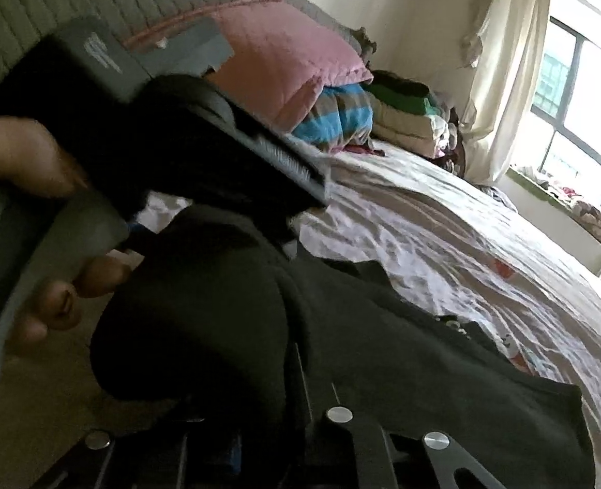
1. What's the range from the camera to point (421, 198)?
It's about 57.2 centimetres away.
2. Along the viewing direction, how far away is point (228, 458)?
Point (228, 458) sits about 6.6 centimetres away.
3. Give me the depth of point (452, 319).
Its depth is about 27.4 centimetres.
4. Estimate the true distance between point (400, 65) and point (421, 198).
About 236.1 centimetres apart.
